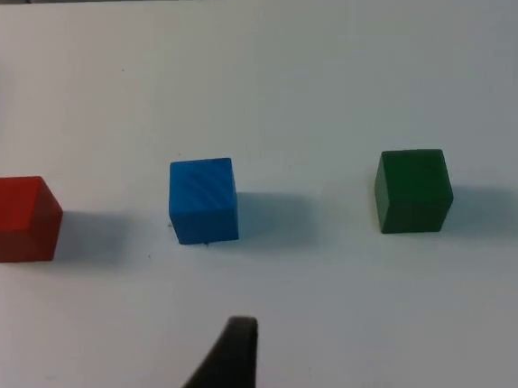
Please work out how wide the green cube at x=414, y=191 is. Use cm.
6.4 cm
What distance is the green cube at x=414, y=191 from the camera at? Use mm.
419 mm
